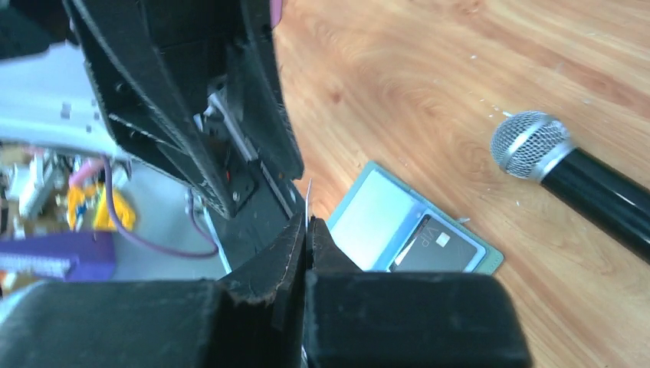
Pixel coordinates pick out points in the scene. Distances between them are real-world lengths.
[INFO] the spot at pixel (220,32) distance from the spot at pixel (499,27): 26 centimetres
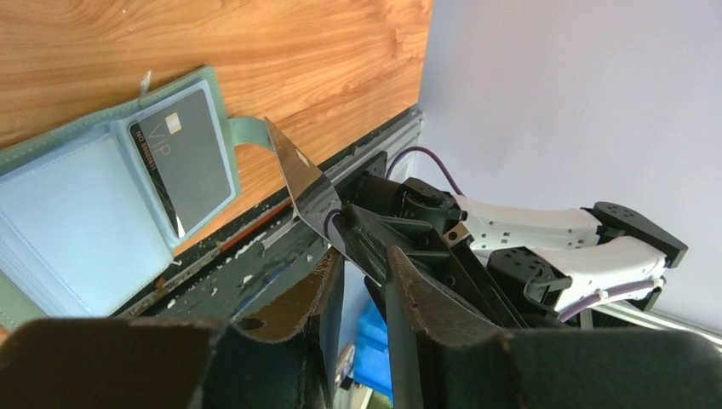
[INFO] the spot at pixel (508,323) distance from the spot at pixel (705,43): 61 centimetres
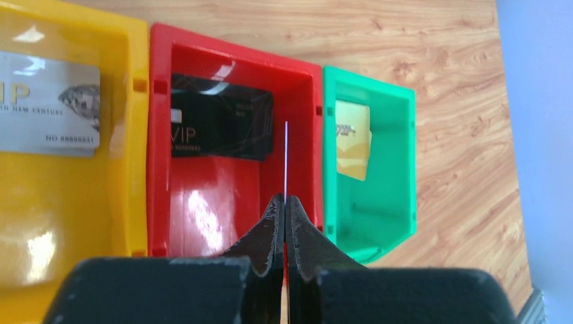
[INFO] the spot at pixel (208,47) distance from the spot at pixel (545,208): 81 centimetres
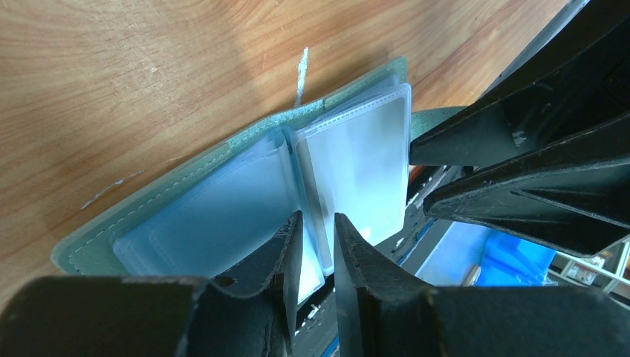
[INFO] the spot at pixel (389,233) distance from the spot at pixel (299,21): 13 centimetres
